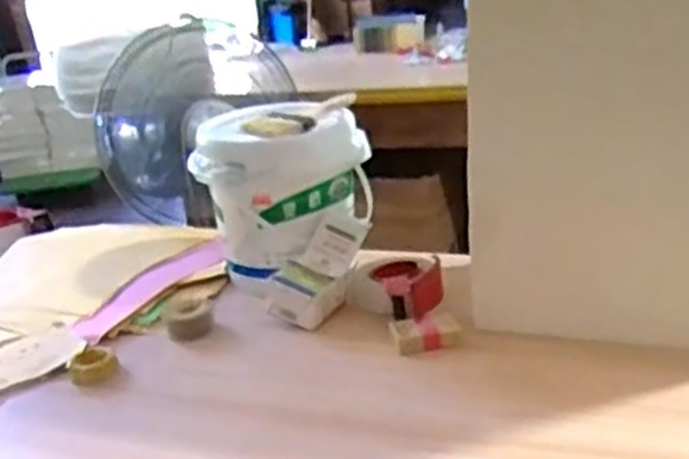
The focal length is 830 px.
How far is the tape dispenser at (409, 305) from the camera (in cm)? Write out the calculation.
Edge pixels: (401, 259), (430, 351)
Actual size: about 13.6 cm
Apparent size = sqrt((430 - 401)^2 + (351 - 259)^2) = 96 px
Depth = focal length * actual size / apparent size = 830 * 13.6 / 96 = 117.6 cm
